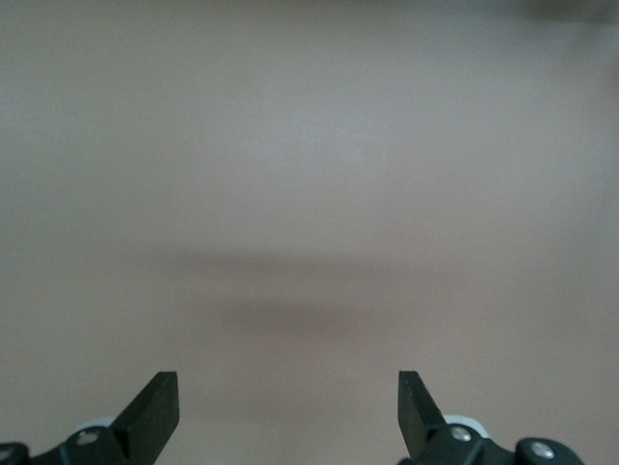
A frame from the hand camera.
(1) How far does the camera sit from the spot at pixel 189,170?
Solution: 54.9 cm
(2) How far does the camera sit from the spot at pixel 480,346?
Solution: 59.9 cm
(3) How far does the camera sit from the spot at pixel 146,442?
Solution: 12.3 cm
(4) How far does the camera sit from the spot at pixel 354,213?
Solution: 56.5 cm
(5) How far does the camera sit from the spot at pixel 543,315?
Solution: 59.6 cm
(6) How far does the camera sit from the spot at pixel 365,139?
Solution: 55.2 cm
